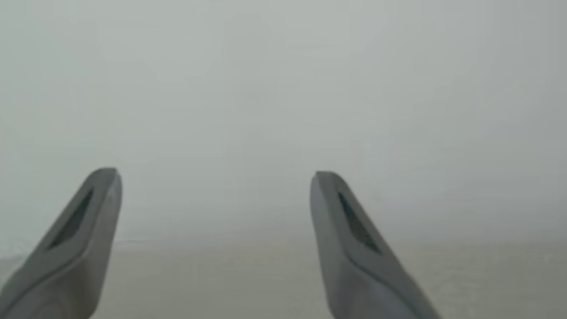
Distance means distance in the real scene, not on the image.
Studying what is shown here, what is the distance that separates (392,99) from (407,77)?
0.094 ft

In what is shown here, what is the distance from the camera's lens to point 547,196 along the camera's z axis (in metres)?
0.559

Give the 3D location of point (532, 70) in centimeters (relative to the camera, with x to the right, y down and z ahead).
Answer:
(24.3, -8.8, 50.2)

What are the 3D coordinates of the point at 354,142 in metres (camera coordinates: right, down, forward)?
(0.080, -0.020, 0.579)

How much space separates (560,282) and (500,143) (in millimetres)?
212

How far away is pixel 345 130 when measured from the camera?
0.573 meters

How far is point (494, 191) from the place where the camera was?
57.4 centimetres

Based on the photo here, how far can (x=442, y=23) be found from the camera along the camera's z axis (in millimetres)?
493

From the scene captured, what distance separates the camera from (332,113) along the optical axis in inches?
22.21

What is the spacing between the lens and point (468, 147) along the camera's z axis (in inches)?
21.95

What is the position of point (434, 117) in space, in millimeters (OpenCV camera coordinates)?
(160, -47, 546)

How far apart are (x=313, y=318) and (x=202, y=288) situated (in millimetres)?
123

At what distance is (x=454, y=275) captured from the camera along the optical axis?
0.397m

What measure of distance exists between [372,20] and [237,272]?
0.285 metres

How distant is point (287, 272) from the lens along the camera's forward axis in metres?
0.446

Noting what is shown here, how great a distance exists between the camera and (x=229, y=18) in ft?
1.712
